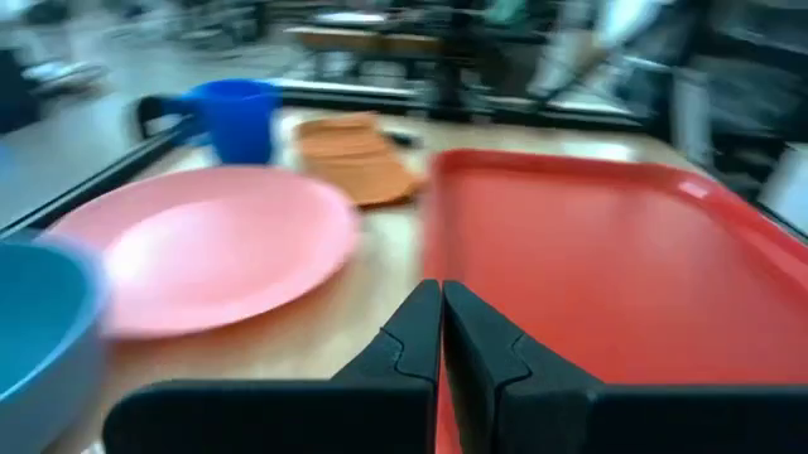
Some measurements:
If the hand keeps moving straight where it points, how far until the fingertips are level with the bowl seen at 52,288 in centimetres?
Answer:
10.8 centimetres
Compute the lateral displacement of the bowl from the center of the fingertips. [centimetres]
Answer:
21.2 centimetres to the left
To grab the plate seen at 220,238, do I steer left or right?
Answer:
left
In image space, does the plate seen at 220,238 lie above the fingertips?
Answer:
yes
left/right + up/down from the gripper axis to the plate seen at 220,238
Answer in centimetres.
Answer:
17.7 centimetres to the left / 7.5 centimetres down
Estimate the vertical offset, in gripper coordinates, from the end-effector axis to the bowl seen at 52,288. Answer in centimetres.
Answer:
5.4 centimetres down
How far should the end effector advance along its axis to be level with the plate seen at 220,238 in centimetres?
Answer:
24.1 centimetres
